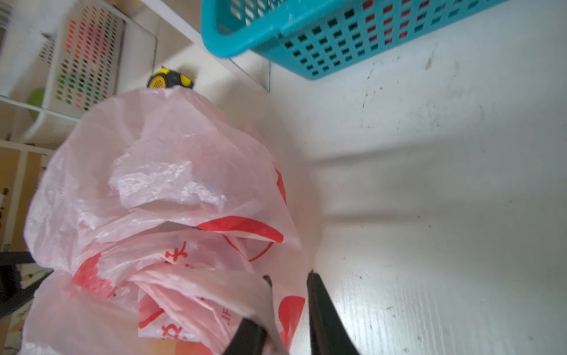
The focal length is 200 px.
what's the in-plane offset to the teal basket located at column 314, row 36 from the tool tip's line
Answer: Right 1.8 cm, then up 10.4 cm
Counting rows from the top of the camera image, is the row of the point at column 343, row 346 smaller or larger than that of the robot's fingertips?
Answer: Larger
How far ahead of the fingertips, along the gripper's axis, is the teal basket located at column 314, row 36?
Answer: Roughly 9.7 cm
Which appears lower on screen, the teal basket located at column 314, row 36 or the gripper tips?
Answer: The gripper tips
